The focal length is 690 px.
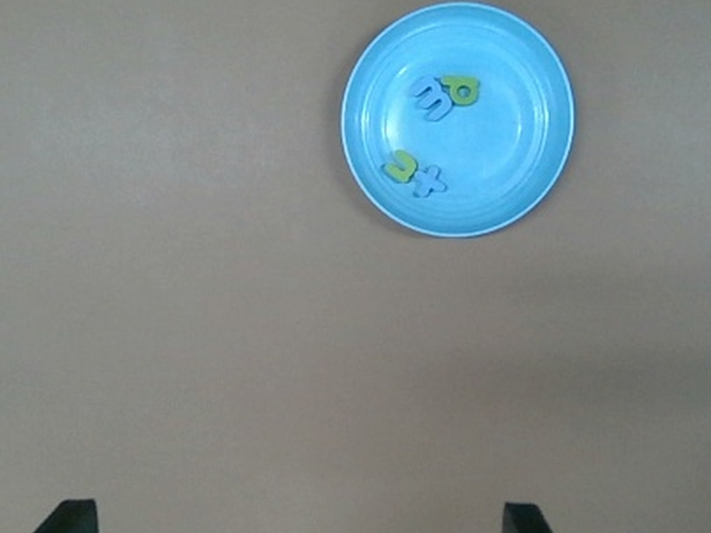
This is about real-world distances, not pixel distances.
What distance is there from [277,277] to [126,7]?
280 millimetres

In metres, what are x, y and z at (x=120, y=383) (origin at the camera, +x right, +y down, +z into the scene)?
(-0.228, 0.114, 0.656)

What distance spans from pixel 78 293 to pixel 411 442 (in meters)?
0.349

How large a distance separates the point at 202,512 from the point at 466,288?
1.116ft

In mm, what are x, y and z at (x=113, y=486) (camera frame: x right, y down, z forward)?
(-240, 218, 667)

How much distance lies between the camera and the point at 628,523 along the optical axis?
65.2 cm

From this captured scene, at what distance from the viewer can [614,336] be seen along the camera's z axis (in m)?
0.634

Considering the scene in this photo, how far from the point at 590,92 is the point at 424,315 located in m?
0.247

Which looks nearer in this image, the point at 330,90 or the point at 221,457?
the point at 330,90

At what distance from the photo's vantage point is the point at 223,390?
65.3 centimetres

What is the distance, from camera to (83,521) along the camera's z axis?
14.1 centimetres

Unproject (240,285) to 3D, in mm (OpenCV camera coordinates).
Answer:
(-108, 18, 641)

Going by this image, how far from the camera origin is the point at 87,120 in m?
0.629

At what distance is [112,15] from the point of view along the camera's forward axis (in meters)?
0.619

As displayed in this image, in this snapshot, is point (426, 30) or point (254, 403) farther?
point (254, 403)

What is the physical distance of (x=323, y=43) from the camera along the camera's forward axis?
0.615 meters

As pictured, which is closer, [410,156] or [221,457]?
[410,156]

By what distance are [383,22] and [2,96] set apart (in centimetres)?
35.8

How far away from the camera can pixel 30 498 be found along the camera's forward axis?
67.2 centimetres

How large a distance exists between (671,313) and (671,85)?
0.669 ft

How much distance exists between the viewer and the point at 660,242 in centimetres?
62.4
